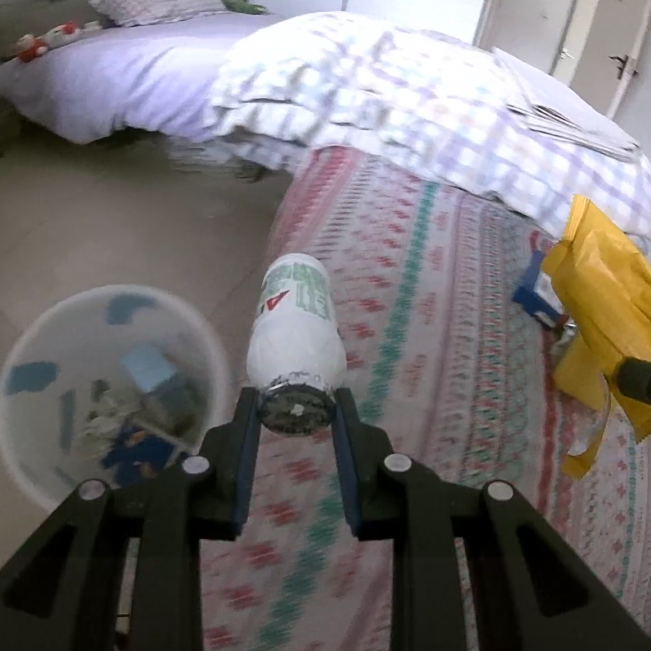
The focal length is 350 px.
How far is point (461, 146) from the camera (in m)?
0.340
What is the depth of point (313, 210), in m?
0.332
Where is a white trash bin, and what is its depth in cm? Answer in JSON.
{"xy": [77, 343], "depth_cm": 26.2}
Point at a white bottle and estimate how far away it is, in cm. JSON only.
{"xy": [295, 356], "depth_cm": 11.5}
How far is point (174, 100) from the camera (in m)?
0.540
